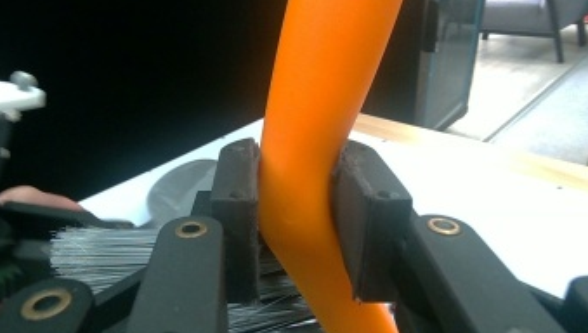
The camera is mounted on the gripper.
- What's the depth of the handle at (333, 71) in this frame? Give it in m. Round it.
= 0.08
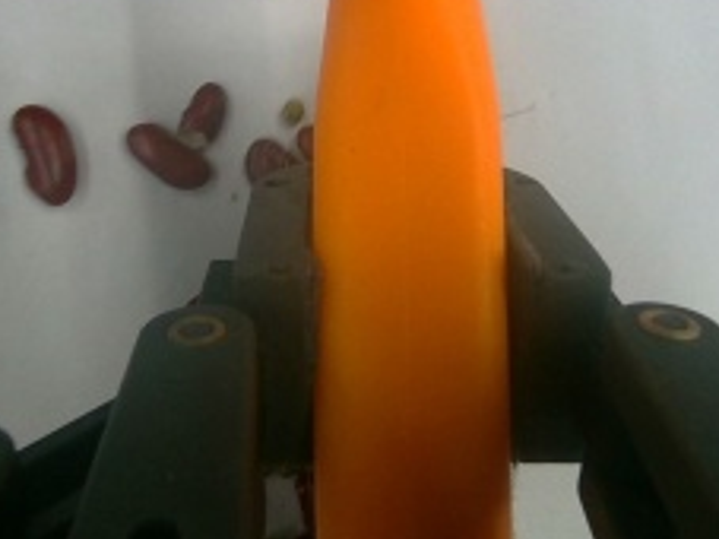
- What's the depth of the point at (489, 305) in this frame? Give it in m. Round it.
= 0.07
